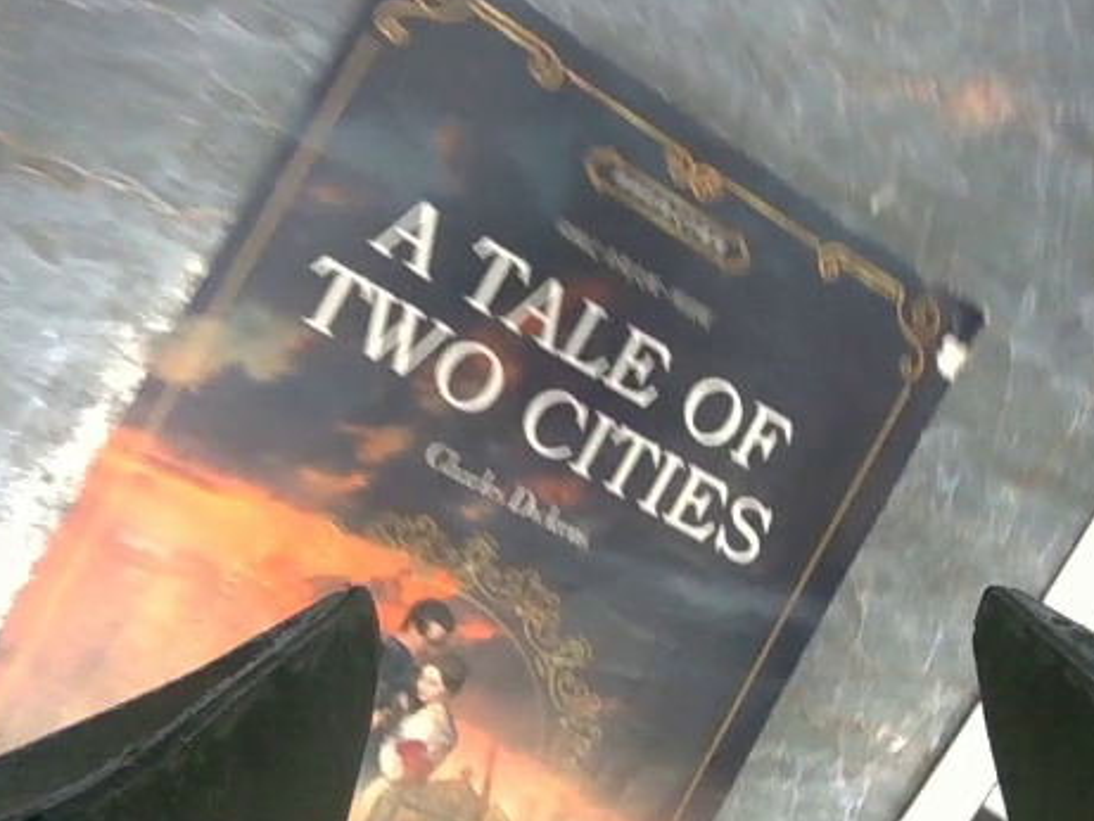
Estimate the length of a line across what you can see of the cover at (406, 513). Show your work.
Real size: about 14.3 cm
Endpoints: (153, 371), (766, 715)
Apparent size = sqrt((766 - 153)^2 + (715 - 371)^2) = 703 px
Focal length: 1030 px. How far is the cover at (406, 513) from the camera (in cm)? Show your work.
Distance = focal length * real size / apparent size = 1030 * 14.3 / 703 = 21.0 cm
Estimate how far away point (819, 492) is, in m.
0.229
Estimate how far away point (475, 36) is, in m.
0.199
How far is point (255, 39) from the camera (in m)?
0.203
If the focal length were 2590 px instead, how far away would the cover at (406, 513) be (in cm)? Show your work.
Distance = focal length * real size / apparent size = 2590 * 14.3 / 703 = 52.7 cm
